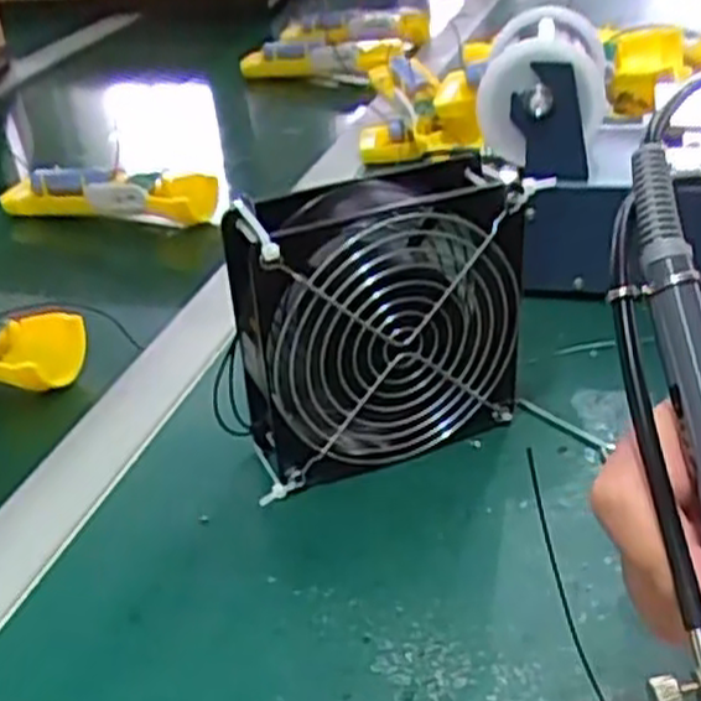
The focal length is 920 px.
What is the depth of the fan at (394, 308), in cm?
40.4
